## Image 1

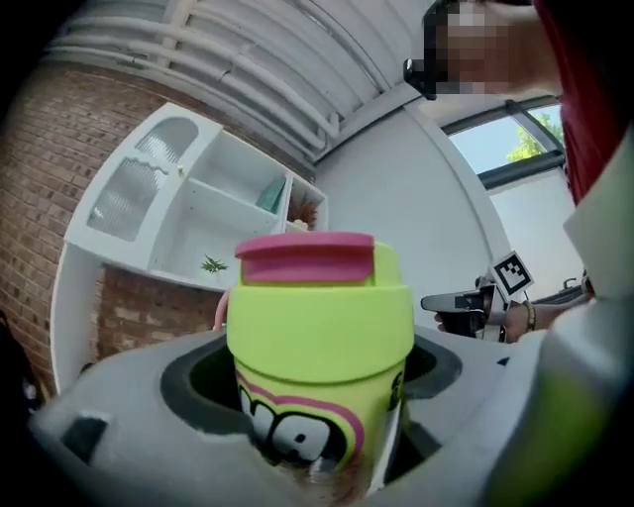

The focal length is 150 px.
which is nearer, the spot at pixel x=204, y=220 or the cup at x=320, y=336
the cup at x=320, y=336
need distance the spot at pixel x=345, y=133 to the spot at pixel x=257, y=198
113.9 cm
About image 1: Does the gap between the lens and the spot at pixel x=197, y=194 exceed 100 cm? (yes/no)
no
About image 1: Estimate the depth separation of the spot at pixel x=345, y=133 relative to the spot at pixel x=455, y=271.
72.0 cm
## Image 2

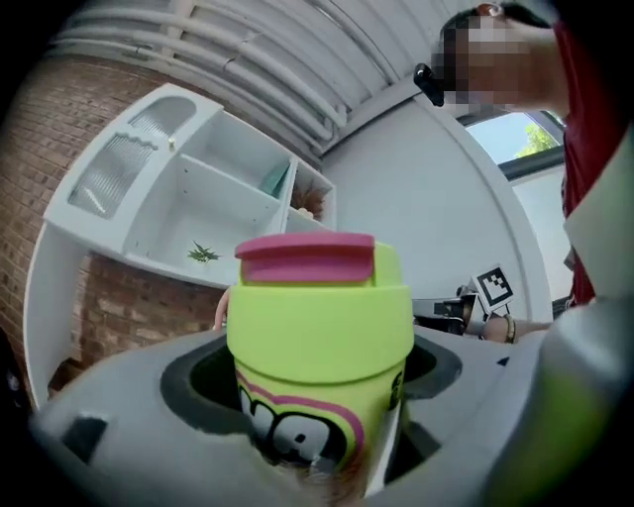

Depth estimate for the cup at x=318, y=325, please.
4.7 cm
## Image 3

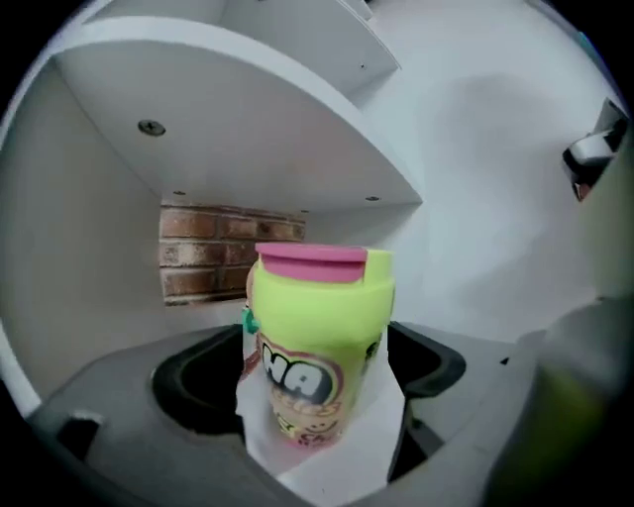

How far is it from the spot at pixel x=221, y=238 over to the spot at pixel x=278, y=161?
27.2 cm
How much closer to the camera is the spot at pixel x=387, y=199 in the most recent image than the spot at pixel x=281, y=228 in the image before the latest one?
36.6 cm
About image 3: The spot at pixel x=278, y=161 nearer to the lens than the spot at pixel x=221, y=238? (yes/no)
yes
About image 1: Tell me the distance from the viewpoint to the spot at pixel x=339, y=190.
121.4 cm
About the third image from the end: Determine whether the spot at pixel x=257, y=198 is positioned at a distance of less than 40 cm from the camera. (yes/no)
no
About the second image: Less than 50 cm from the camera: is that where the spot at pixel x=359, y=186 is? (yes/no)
no
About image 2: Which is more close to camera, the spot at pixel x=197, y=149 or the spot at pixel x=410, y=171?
the spot at pixel x=197, y=149
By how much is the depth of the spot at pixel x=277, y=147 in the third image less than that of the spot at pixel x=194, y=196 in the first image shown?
38.8 cm
